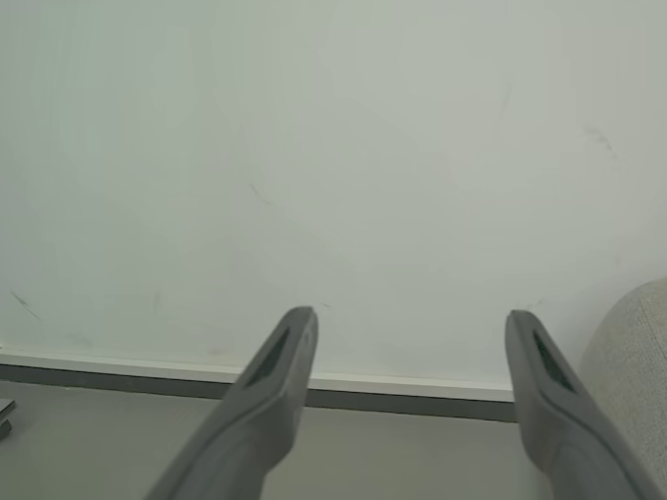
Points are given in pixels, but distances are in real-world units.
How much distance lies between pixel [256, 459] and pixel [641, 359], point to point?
around 369 mm
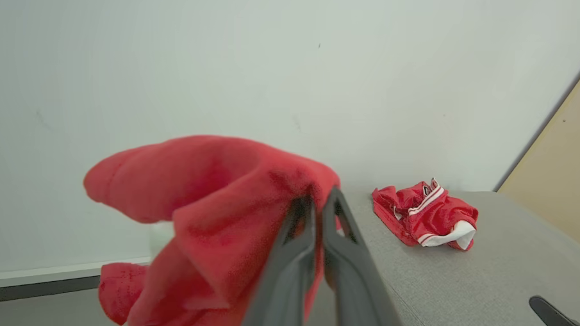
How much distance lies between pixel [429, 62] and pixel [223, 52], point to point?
around 543 mm
